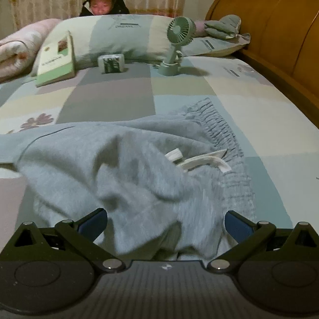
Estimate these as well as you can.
**How far from the grey sweatpants at (114, 166) is the green desk fan at (175, 41)? Measure in centimeters. Number only.**
50.0

**How far from the pillows at (128, 37) is the box at (57, 59)? Measure in centimeters. Number only.**
29.7

**How far from the spot at (82, 241) is the small carton at (111, 63)? Measure in centimeters. Number only.**
60.5

**How far from the ribbed waistband at (222, 137) is the spot at (126, 178)? Measure in centimeters. Number only.**
18.8

**How far from the spot at (189, 238) is the spot at (57, 191)? Measure in centimeters. Number only.**
13.1

**How far from the spot at (17, 125) is the spot at (234, 78)? Measure in centimeters. Number only.**
70.0

**The ribbed waistband at (222, 137) vs the box at (57, 59), which is nearer the lens?**
ribbed waistband

